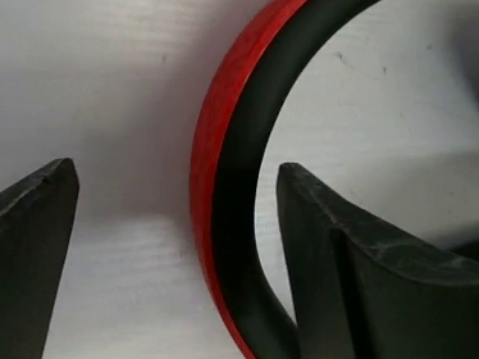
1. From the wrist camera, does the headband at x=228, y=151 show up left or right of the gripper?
Right
